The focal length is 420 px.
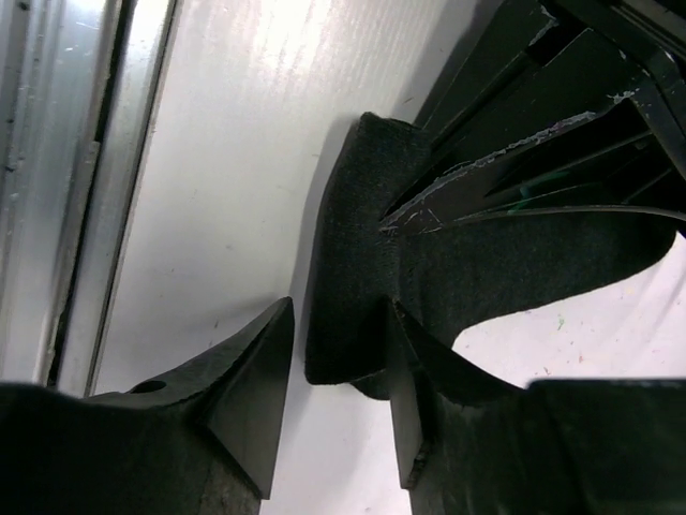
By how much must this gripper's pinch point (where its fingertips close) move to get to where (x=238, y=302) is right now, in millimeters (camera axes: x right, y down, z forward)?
(-35, -2, 1)

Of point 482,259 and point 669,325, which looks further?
point 669,325

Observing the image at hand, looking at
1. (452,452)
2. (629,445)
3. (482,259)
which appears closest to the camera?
(629,445)

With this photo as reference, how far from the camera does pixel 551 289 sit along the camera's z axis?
0.664 ft

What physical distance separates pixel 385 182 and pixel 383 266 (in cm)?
3.2

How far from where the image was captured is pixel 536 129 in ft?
0.365

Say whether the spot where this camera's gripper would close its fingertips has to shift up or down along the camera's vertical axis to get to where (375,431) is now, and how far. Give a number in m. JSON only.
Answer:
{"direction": "down", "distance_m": 0.066}

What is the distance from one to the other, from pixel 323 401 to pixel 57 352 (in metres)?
0.101

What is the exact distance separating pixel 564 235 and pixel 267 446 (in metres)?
0.163

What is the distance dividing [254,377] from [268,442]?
26mm

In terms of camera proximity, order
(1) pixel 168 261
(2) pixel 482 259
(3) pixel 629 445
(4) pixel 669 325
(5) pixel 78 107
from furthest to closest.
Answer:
1. (4) pixel 669 325
2. (2) pixel 482 259
3. (1) pixel 168 261
4. (5) pixel 78 107
5. (3) pixel 629 445

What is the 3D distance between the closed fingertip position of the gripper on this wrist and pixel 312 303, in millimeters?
13

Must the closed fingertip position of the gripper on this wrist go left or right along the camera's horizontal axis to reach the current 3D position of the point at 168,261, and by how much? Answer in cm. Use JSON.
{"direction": "left", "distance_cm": 5.4}

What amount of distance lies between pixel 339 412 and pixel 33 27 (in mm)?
169

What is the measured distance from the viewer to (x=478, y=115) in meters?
0.127

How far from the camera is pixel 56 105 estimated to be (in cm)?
10.8

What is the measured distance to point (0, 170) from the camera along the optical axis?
0.108m

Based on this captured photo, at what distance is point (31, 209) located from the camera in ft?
0.374

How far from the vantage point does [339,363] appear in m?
0.166

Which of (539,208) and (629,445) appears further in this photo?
(539,208)

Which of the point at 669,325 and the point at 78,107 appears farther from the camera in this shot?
the point at 669,325

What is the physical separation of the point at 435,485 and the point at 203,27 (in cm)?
12.4

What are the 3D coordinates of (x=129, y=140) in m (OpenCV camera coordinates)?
(-0.064, -0.033, 0.120)

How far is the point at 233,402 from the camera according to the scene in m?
0.077

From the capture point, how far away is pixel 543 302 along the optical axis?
0.670ft

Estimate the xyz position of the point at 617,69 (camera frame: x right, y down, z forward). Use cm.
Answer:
(6.2, -4.3, 9.7)

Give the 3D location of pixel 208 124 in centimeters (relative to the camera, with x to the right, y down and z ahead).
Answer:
(-4.3, -3.9, 12.6)
